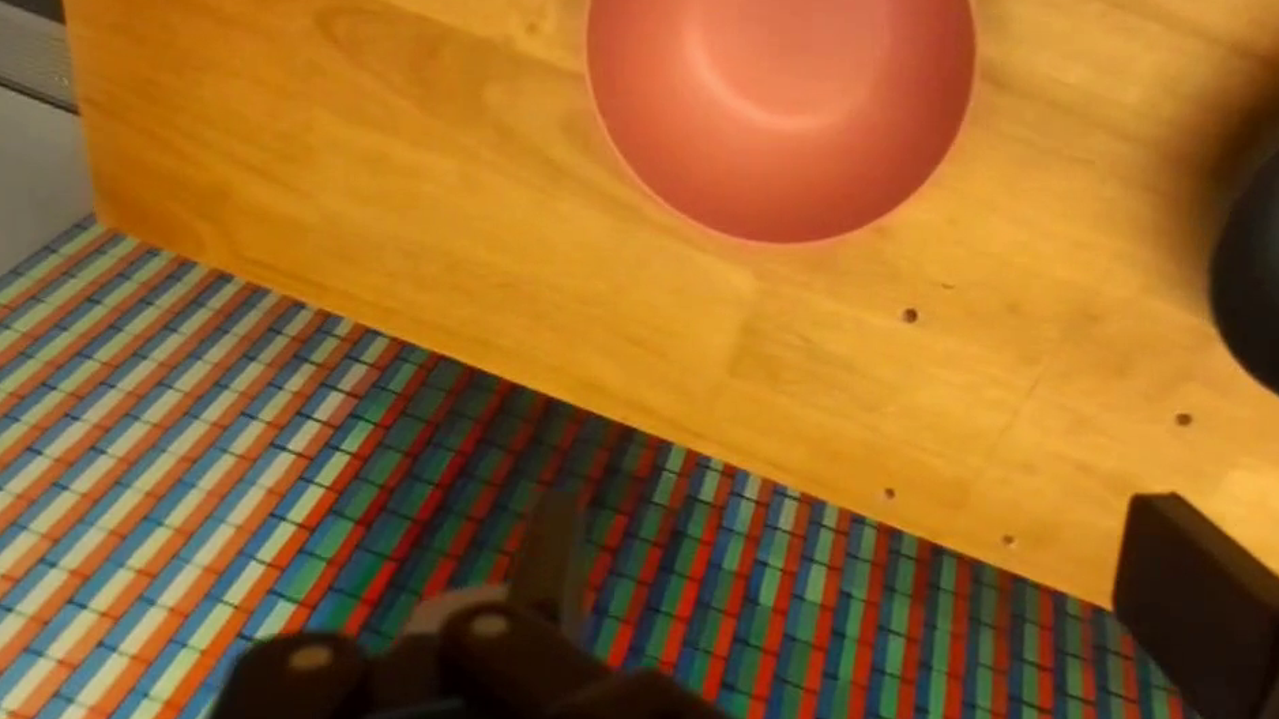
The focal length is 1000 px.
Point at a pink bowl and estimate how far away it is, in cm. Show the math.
Pixel: (777, 32)
Edges: (590, 83), (971, 83)
Span in the image = 971 - 590 = 381 px
True span ≈ 18.3 cm
Depth = focal length * true span / span in the image = 1000 * 18.3 / 381 = 48.0 cm
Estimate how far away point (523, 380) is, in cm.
67.0
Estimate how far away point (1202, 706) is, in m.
0.136
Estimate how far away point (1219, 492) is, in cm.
58.3
